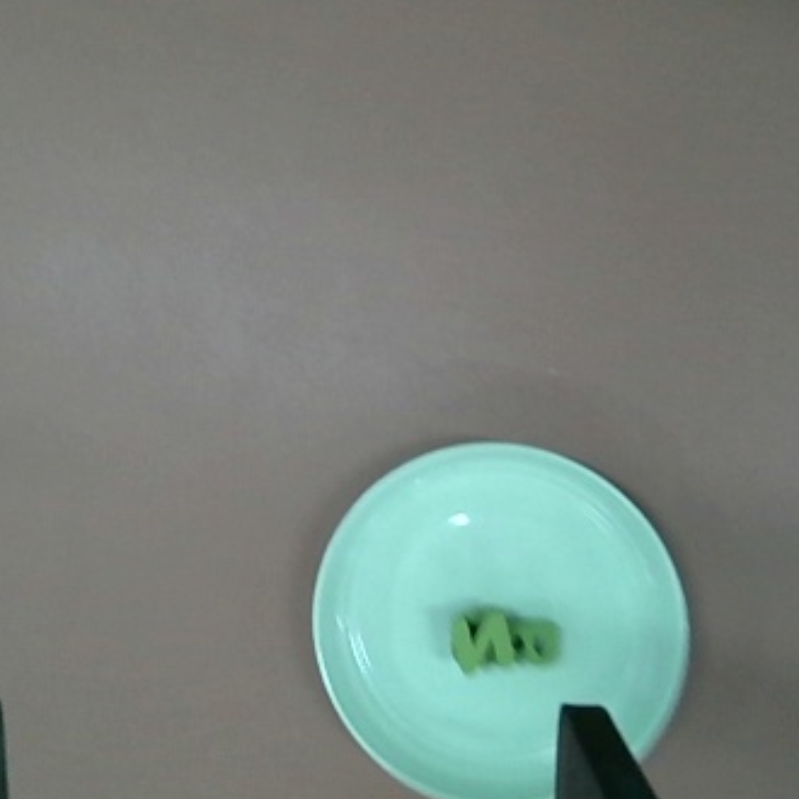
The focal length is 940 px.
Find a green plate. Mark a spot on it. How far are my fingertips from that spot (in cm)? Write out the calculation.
Where the fingertips would meet: at (280, 757), depth ≈ 16.4 cm
Green plate: at (512, 526), depth ≈ 53.1 cm
Ahead = object depth − fingertip depth = 53.1 − 16.4 = 36.7 cm
Right of the fingertips ≈ 10.8 cm
Down from the fingertips ≈ 0.8 cm
Straight-line distance = √(ahead² + right² + down²) = √(36.7² + 10.8² + 0.8²) = 38.3 cm
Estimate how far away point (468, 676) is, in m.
0.535
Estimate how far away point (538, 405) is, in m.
0.534
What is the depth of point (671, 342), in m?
0.521
